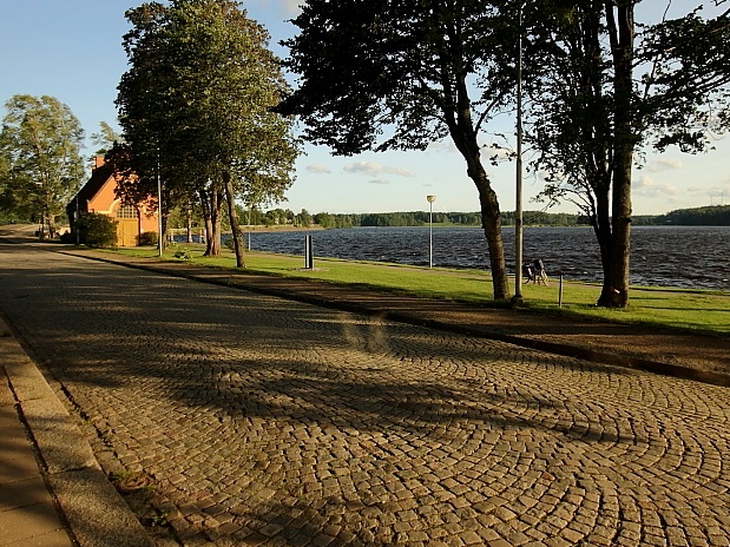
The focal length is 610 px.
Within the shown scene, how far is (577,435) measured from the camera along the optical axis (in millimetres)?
5246

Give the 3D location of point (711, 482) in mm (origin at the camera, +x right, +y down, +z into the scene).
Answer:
(2367, 1422, 4368)

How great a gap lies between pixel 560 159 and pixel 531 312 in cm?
348

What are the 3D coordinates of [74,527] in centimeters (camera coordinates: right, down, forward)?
(-162, 141, 344)

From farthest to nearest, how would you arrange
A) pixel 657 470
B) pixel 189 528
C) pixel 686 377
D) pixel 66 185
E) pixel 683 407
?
1. pixel 66 185
2. pixel 686 377
3. pixel 683 407
4. pixel 657 470
5. pixel 189 528

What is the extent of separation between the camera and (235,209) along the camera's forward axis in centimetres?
2612

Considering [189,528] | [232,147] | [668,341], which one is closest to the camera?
[189,528]

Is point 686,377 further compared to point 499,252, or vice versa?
point 499,252

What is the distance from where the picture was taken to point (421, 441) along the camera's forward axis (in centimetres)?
502

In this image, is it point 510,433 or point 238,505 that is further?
point 510,433

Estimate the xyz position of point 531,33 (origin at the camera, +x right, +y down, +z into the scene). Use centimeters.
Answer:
(333, -484, 1206)

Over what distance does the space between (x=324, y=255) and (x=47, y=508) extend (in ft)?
147

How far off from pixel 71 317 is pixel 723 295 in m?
21.3

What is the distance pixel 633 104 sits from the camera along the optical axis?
1008 cm

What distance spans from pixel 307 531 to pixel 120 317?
8.68 meters

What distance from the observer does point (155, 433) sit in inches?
200

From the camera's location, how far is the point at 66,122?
5420 cm

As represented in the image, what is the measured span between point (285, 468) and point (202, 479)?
1.90 ft

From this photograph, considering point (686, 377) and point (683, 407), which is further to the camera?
point (686, 377)

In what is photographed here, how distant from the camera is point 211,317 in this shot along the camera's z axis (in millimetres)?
11397

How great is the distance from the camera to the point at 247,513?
3757 mm

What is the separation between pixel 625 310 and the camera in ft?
44.8

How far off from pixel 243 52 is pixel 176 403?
2169cm
